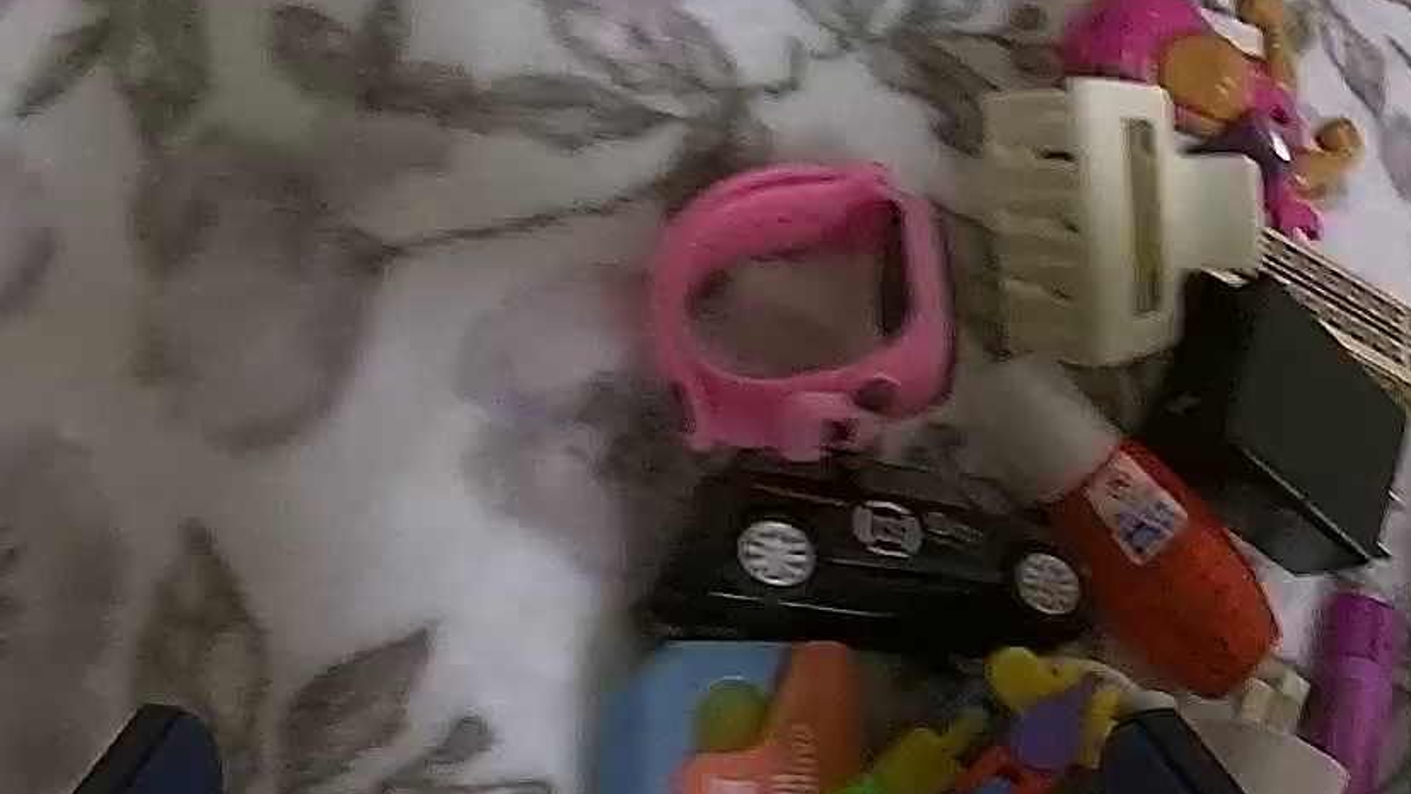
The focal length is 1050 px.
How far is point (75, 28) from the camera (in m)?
0.19
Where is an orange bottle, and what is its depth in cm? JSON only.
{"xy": [1181, 596], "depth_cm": 17.1}
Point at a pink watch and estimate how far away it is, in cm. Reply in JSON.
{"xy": [802, 202], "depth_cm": 18.6}
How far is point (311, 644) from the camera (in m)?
0.17
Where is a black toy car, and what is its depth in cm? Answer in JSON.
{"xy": [877, 557], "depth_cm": 15.2}
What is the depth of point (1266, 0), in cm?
19.8
